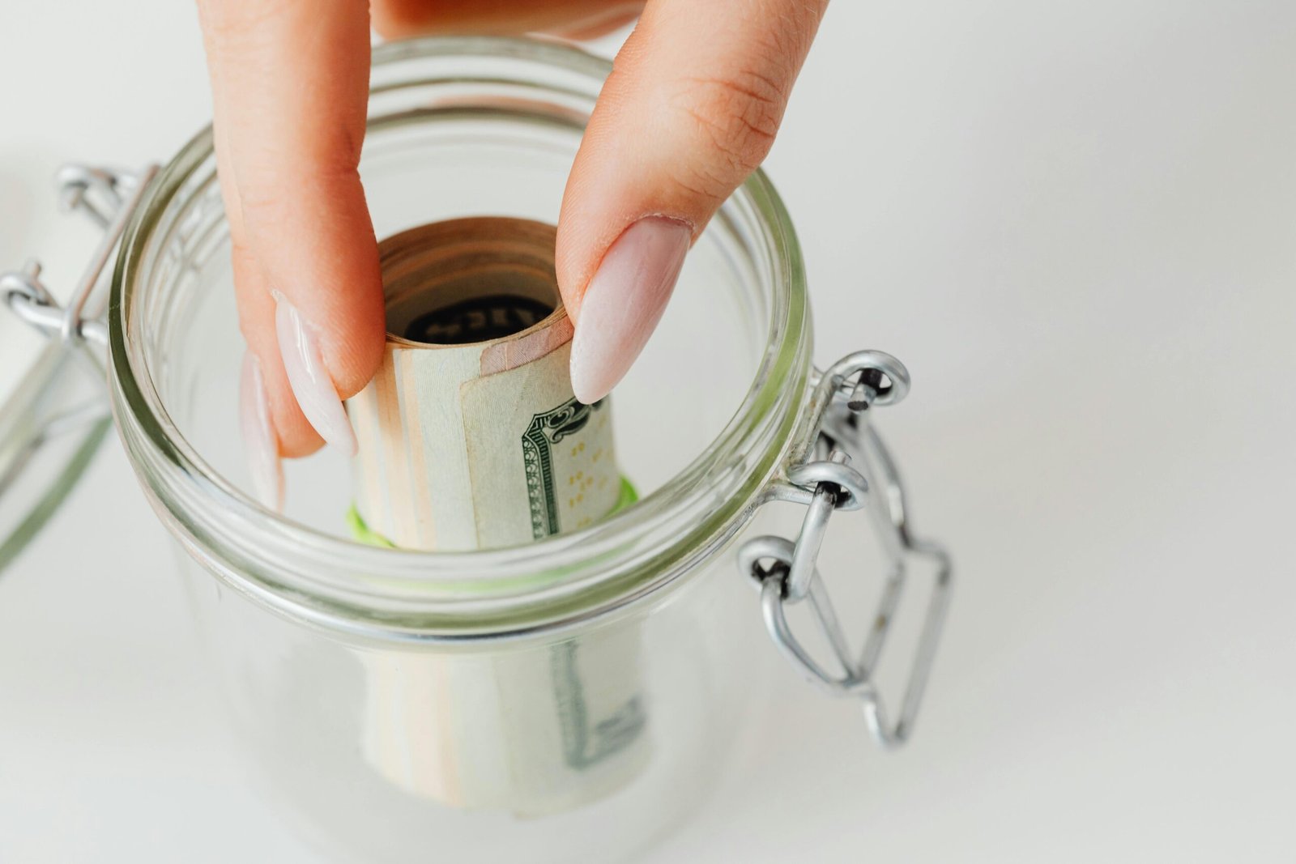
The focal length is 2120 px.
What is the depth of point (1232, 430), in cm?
34.1
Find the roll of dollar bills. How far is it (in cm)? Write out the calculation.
Position in the image: (488, 487)
Endpoints: (462, 223), (524, 814)
Apparent size = √((524 - 462)² + (814 - 223)²) = 594 px
Physical size ≈ 7.1 cm
Distance = focal length · physical size / apparent size = 2120 · 7.1 / 594 = 25.3 cm
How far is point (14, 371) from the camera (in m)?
0.341
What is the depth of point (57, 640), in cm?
32.2
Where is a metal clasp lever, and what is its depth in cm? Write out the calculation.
Position in the image: (848, 487)
Endpoints: (844, 359), (883, 744)
Apparent size = √((883 - 844)² + (744 - 359)²) = 387 px
Physical size ≈ 4.8 cm
Distance = focal length · physical size / apparent size = 2120 · 4.8 / 387 = 26.3 cm
